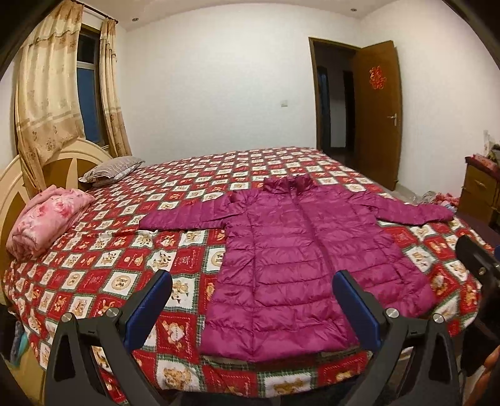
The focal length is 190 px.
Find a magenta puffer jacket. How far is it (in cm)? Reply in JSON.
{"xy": [292, 231], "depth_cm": 45.9}
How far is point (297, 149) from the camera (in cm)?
138.6
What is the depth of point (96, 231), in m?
0.57
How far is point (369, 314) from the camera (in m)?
0.07
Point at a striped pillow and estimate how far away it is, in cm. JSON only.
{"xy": [110, 169], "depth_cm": 115.7}
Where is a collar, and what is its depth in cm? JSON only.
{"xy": [302, 182], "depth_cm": 65.1}
